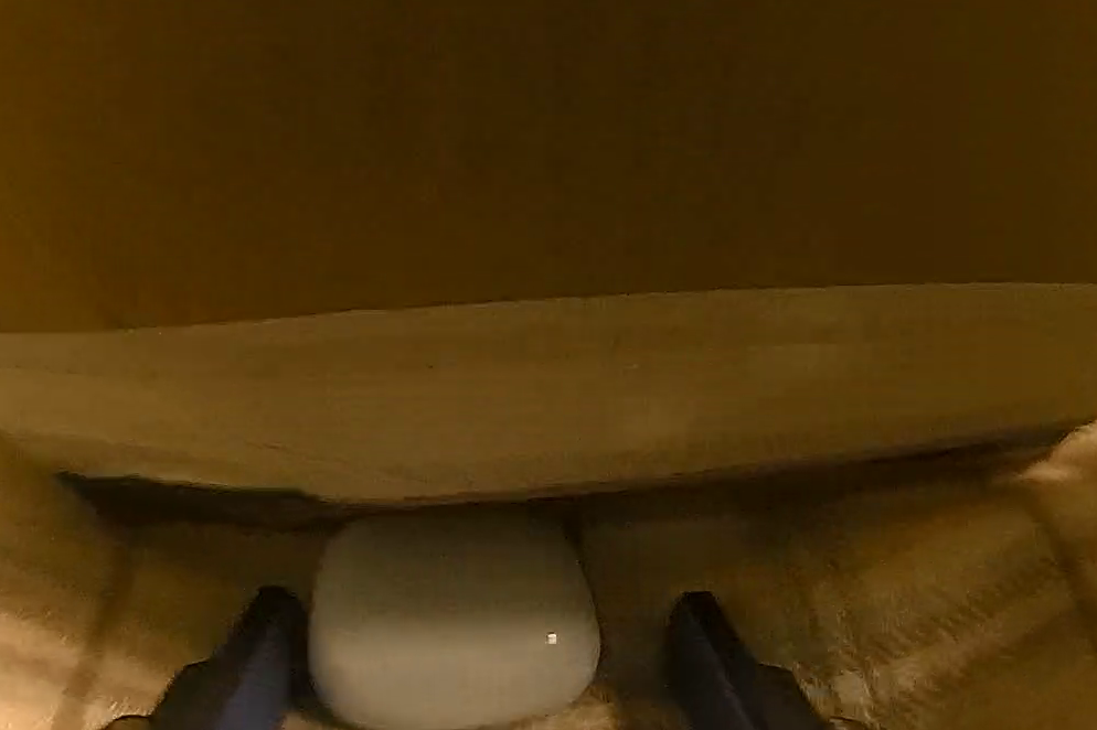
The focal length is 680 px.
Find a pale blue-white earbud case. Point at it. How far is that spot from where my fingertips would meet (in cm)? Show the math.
Where the fingertips would meet: at (481, 603), depth ≈ 13.1 cm
Pale blue-white earbud case: at (453, 631), depth ≈ 9.8 cm
Forward = object depth − fingertip depth = 9.8 − 13.1 = -3.3 cm
Right of the fingertips ≈ -0.4 cm
Down from the fingertips ≈ -0.4 cm
Straight-line distance = √(forward² + right² + down²) = √((-3.3)² + (-0.4)² + (-0.4)²) = 3.3 cm
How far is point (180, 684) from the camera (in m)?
0.081
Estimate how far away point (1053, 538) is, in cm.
9.3
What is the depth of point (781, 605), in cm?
10.9
